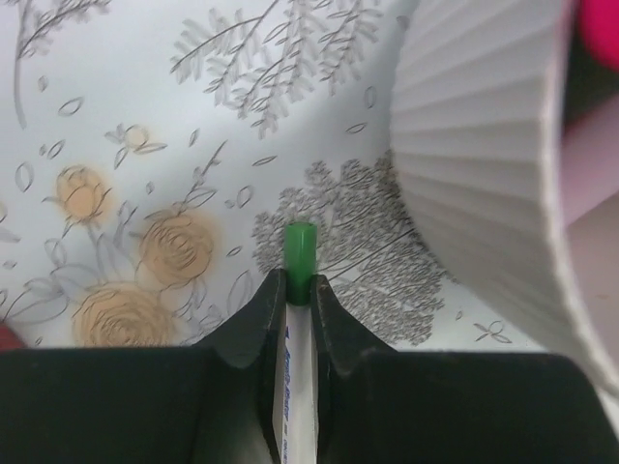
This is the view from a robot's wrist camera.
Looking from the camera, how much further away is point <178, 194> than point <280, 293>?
2.3 cm
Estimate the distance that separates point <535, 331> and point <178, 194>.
12.0 cm
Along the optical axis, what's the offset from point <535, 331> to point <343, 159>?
5.8 cm
